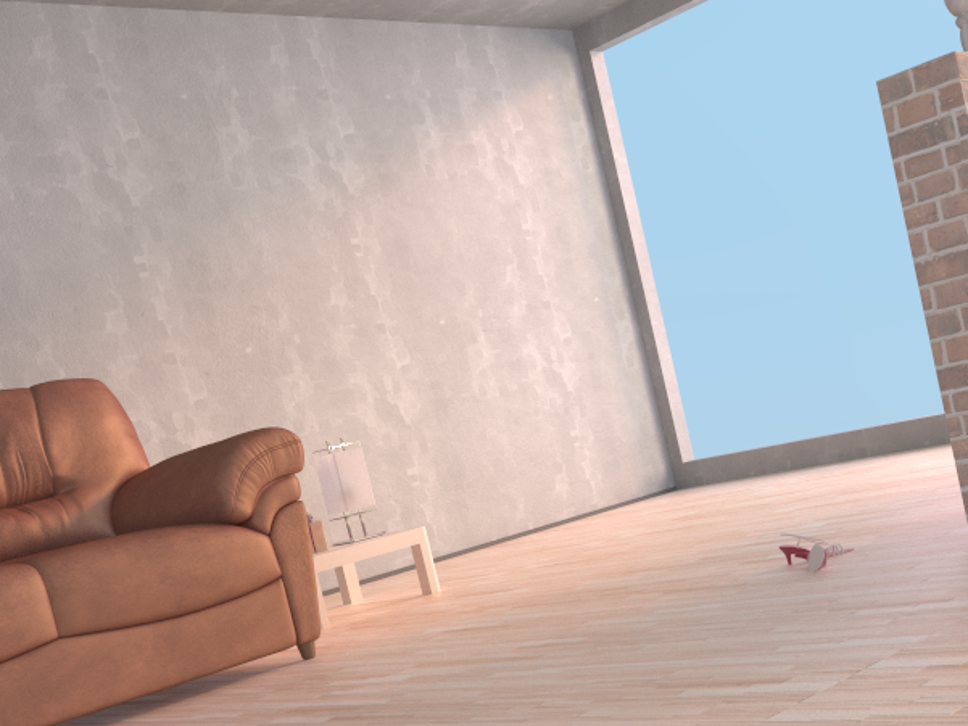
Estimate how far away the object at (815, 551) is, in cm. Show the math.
Opposite edges: (782, 538), (850, 552)
True size ≈ 17.8 cm
Size in pixels = sqrt((850 - 782)^2 + (552 - 538)^2) = 69 px
Focal length ≈ 1430 px
Depth = focal length * true size / size in pixels = 1430 * 17.8 / 69 = 368.9 cm
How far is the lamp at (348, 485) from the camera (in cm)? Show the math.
Opposite edges: (342, 441), (365, 538)
True size ≈ 35.7 cm
Size in pixels = sqrt((365 - 342)^2 + (538 - 441)^2) = 100 px
Depth = focal length * true size / size in pixels = 1430 * 35.7 / 100 = 510.5 cm
